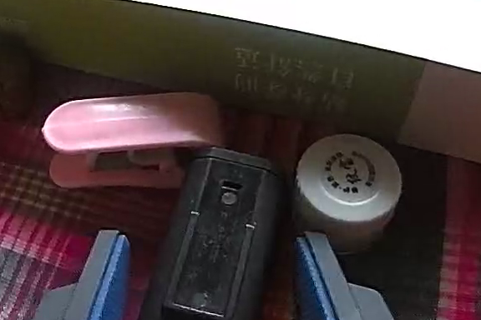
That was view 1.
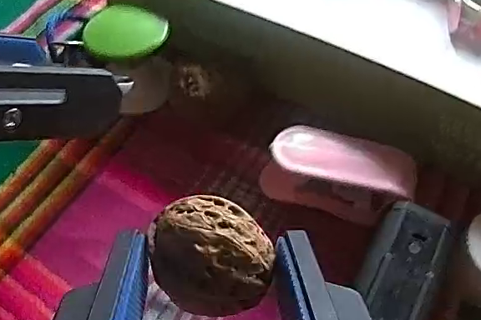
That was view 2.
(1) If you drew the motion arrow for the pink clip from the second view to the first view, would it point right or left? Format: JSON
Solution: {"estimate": "left"}
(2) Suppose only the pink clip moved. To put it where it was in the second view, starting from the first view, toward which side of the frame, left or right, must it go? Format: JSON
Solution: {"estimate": "right"}
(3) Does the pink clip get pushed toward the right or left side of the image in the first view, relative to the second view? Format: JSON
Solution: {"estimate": "left"}
